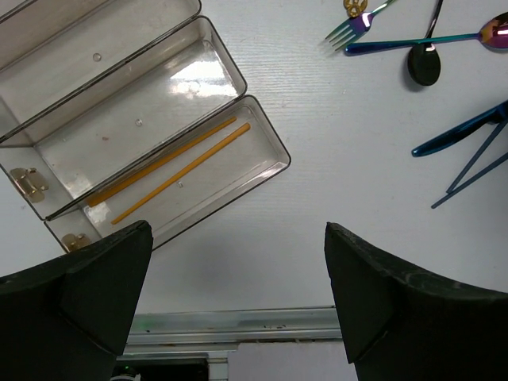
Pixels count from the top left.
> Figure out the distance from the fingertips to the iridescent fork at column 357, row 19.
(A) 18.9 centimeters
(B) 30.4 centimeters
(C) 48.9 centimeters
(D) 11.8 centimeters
B
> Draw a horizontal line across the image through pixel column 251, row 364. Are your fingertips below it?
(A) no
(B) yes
A
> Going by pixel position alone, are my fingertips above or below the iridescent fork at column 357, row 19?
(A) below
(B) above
A
